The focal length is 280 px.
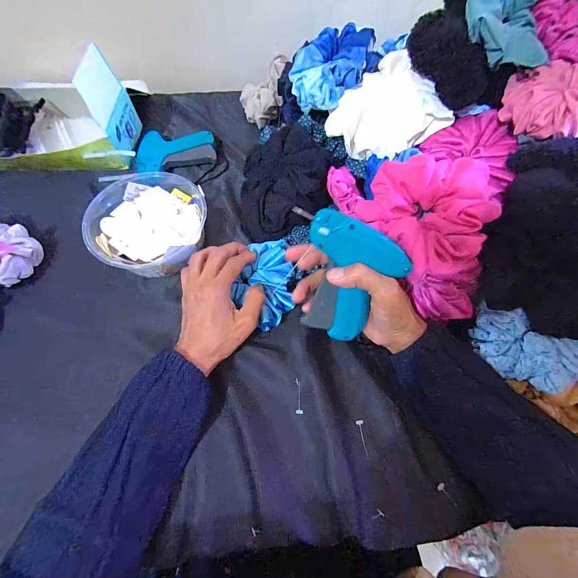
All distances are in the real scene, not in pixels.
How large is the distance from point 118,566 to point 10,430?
0.224 metres

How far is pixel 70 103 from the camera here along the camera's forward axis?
0.479 meters

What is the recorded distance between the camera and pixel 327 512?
0.272m

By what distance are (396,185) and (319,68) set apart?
0.734 feet

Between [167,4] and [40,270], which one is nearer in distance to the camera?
[40,270]

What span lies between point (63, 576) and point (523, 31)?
0.614m

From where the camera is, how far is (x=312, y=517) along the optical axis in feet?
0.886

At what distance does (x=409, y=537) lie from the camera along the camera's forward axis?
26.7 cm

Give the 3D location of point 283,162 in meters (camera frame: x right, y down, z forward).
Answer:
(-0.008, -0.164, 0.370)

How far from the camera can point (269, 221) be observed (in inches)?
14.62

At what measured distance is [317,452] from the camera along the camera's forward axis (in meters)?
0.290

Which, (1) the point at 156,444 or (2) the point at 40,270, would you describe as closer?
(1) the point at 156,444

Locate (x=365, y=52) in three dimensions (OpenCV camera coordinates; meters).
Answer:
(0.095, -0.294, 0.353)

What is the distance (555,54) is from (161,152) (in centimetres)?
49.7

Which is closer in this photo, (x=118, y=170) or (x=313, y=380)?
(x=313, y=380)

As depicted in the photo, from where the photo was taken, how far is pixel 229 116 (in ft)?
1.676

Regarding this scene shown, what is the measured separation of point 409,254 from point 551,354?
154 mm

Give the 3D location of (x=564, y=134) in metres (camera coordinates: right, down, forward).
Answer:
(0.261, -0.147, 0.268)

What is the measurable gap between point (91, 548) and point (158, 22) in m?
1.003

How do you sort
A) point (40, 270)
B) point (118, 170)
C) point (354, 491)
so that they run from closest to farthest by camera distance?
1. point (354, 491)
2. point (40, 270)
3. point (118, 170)

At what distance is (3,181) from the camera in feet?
1.442

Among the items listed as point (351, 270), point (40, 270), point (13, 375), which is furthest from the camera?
point (40, 270)

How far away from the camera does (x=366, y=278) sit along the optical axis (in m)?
0.250
